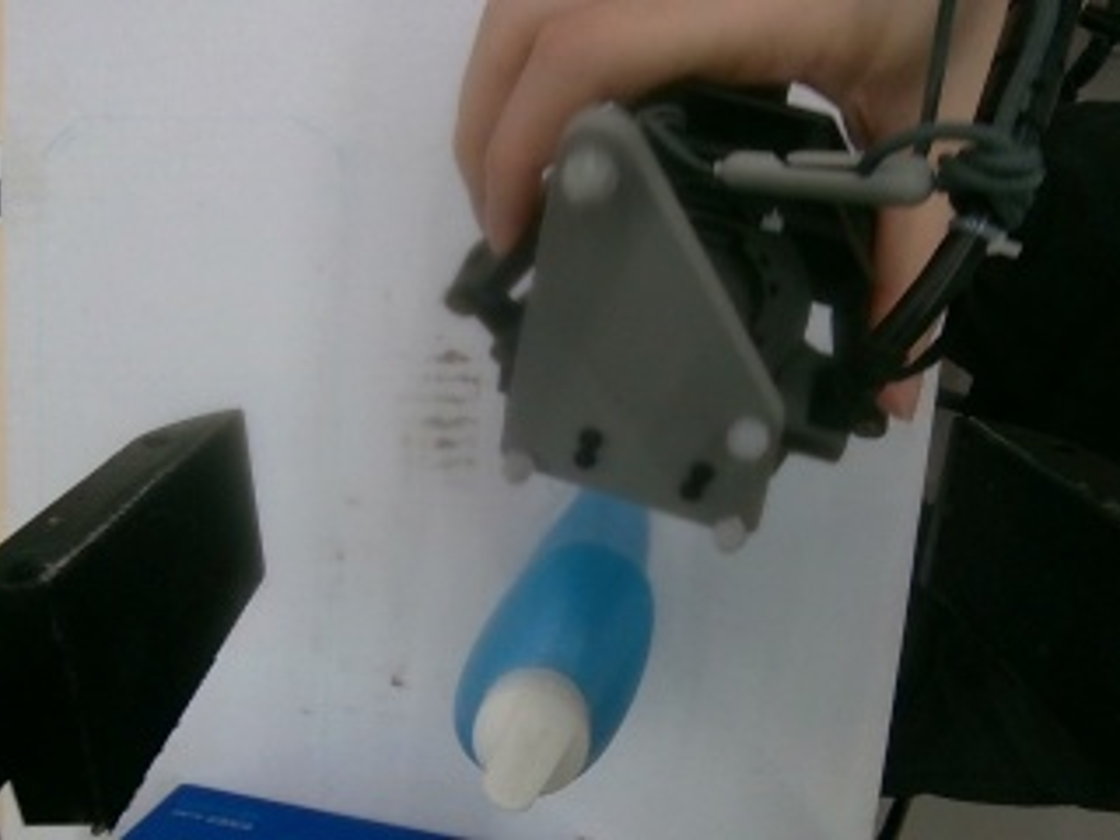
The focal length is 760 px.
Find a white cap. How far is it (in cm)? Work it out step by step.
Location: (533, 729)
Edges: (474, 738), (589, 738)
Size in the image = 589 - 474 = 115 px
Real size ~ 3.2 cm
Depth = focal length * real size / size in the image = 760 * 3.2 / 115 = 21.1 cm
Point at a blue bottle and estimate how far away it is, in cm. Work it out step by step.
Location: (554, 673)
Edges: (497, 613), (632, 694)
Size in the image = sqrt((632 - 497)**2 + (694 - 613)**2) = 157 px
Real size ~ 4.8 cm
Depth = focal length * real size / size in the image = 760 * 4.8 / 157 = 23.2 cm
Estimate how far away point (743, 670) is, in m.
0.389
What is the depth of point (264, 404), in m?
0.413
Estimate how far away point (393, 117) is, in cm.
38.6
